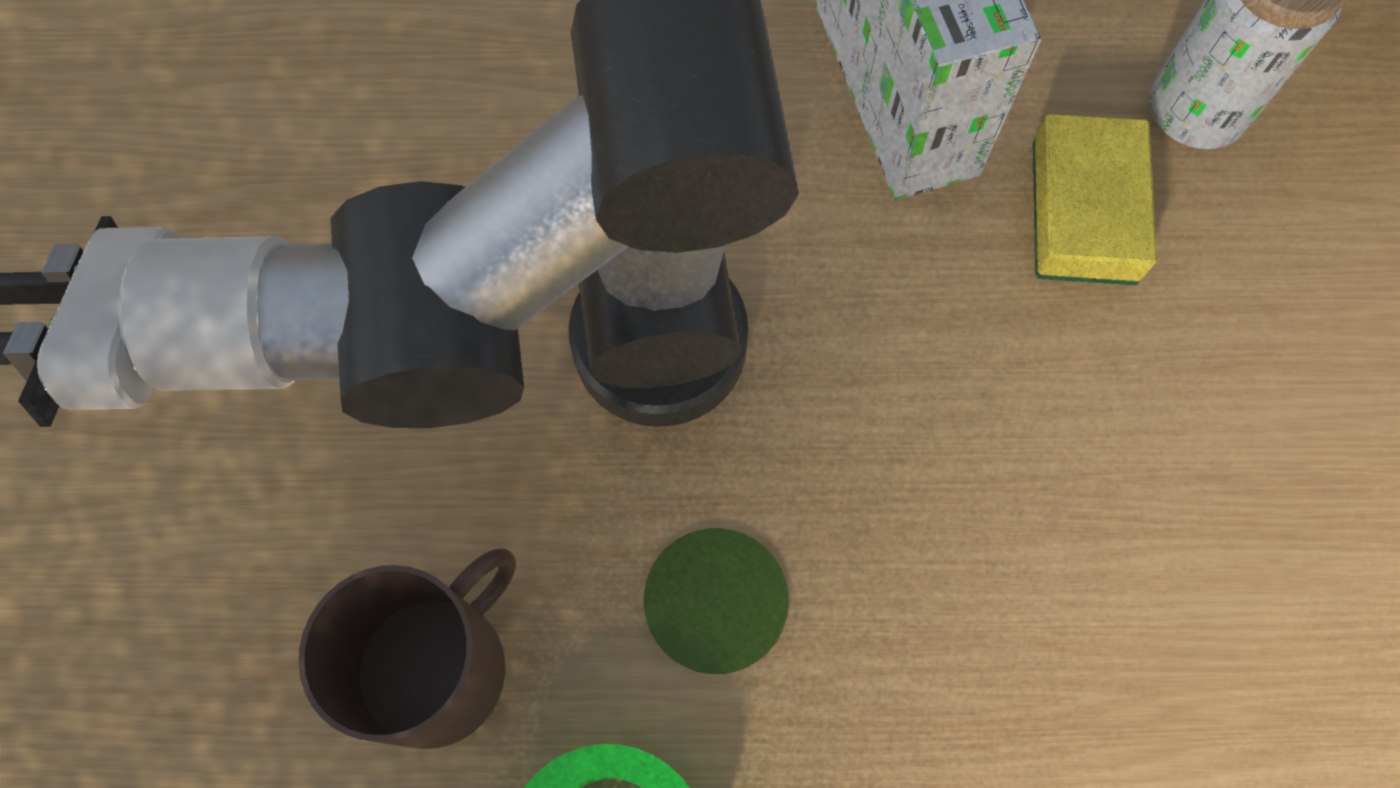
Prompt: Is the breadth of the sponge seen at (x=1093, y=200) smaller than 12 centimeters? Yes or no?
Response: yes

Prompt: Determine the physical width of the coaster.
Response: 8.7 centimeters

Prompt: How long is the sponge seen at (x=1093, y=200) in actual size?
Response: 11.1 centimeters

Prompt: Next, the distance between the sponge seen at (x=1093, y=200) and the mug seen at (x=406, y=654).
Response: 51.7 centimeters

Prompt: Quick one: depth of the sponge seen at (x=1093, y=200)?
Response: 77.2 centimeters

